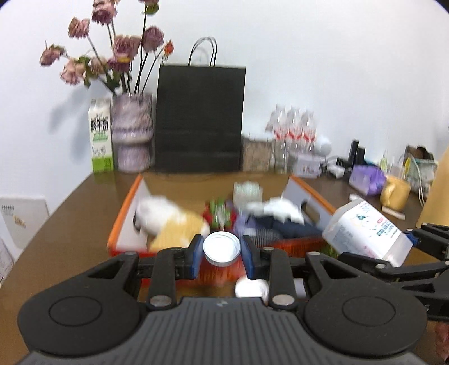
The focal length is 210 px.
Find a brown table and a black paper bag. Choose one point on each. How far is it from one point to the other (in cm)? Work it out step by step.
Brown table: pixel (70, 219), depth ≈ 35.1 cm
Black paper bag: pixel (199, 118), depth ≈ 58.5 cm
Difference across the image ≈ 36.7 cm
Depth difference = 58.5 − 35.1 = 23.4 cm
Straight-line distance = √(difference across the image² + depth difference²) = √(36.7² + 23.4²) = 43.5 cm
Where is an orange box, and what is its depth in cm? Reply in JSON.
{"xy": [123, 210], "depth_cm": 27.0}
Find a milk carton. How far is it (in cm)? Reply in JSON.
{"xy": [100, 134], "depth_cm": 56.1}
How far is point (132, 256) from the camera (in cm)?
9.1
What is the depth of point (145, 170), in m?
0.629
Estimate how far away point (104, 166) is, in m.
0.603
